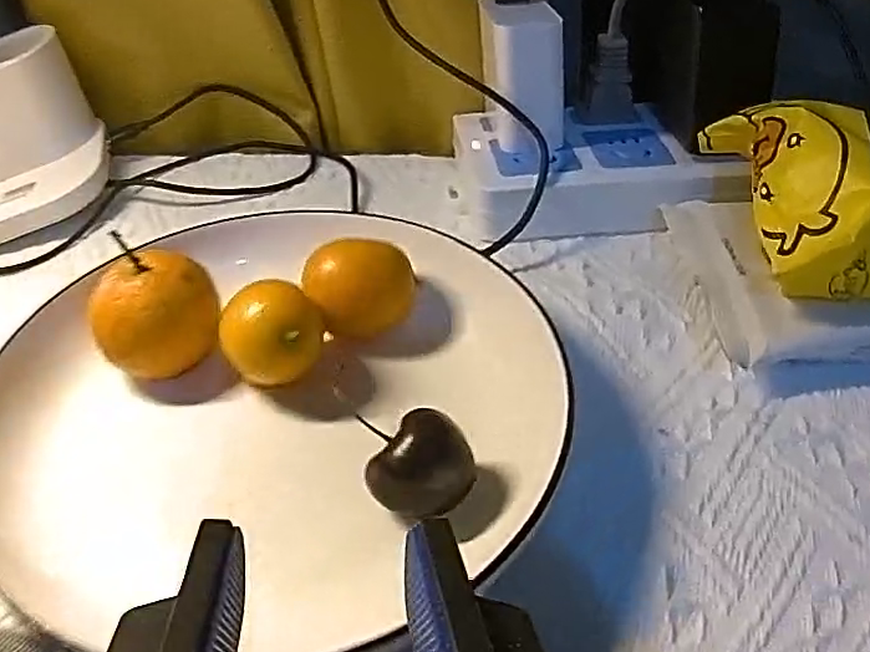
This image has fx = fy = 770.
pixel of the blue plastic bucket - no blue plastic bucket in this image
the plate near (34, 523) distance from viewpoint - 8.1 inches
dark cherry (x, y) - (420, 463)
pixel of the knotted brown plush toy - not in frame
